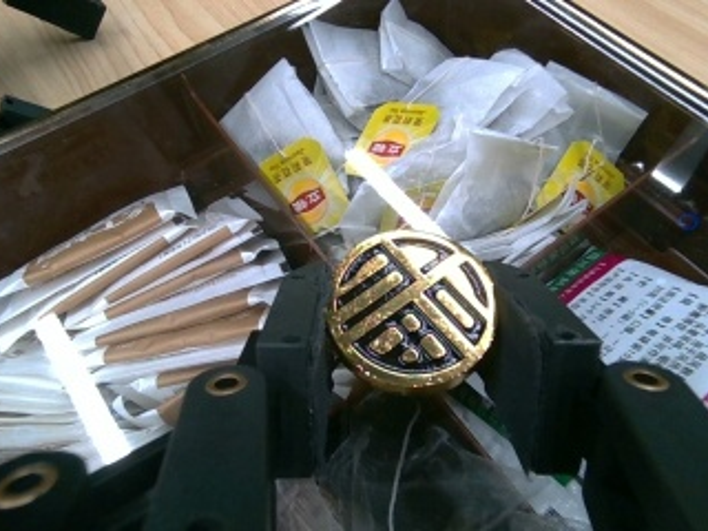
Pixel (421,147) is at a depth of 0.146 m.
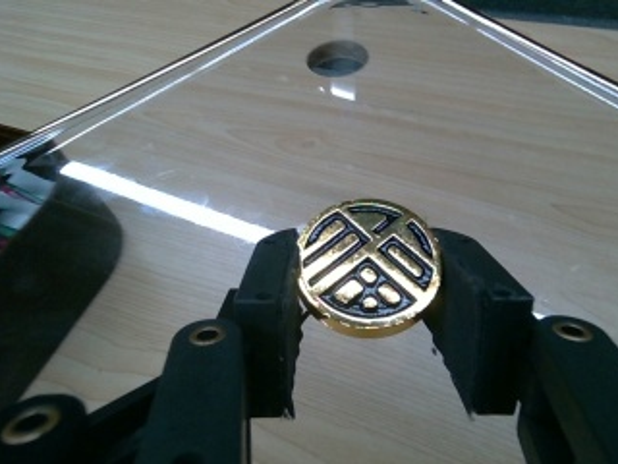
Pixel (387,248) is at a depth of 0.094 m.
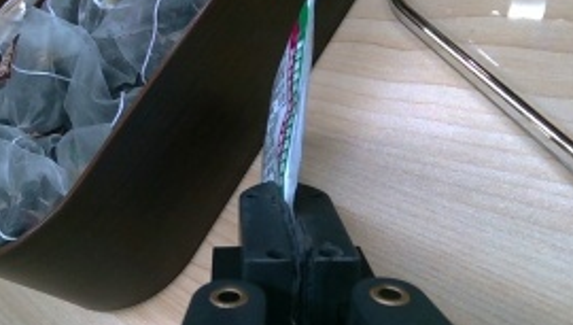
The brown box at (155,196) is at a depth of 0.147 m.
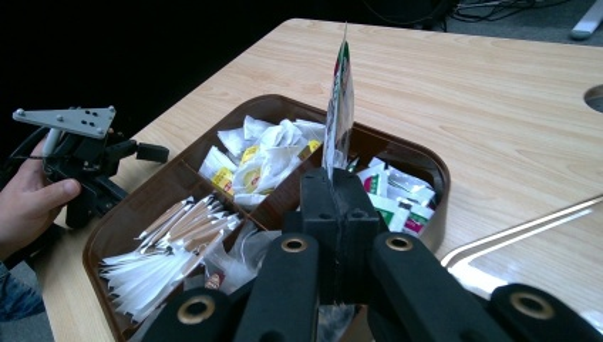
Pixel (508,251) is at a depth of 0.236 m.
